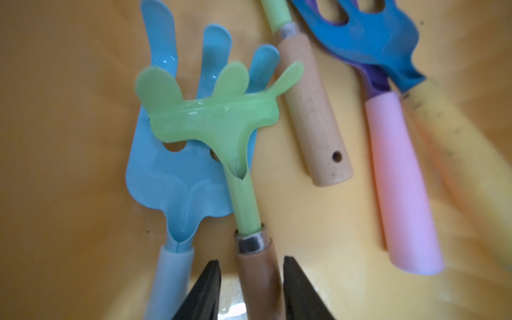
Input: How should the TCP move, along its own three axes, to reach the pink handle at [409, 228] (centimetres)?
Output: Right 8.7 centimetres / up 1.4 centimetres / forward 1.1 centimetres.
